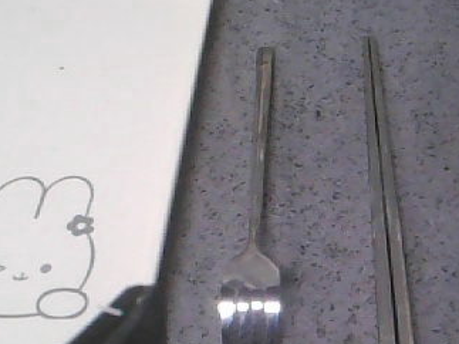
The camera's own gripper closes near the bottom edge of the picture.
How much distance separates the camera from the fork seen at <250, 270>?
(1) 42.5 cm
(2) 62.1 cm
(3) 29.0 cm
3

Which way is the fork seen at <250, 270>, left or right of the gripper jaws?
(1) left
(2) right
1

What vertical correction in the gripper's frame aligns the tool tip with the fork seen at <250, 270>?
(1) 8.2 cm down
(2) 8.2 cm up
1

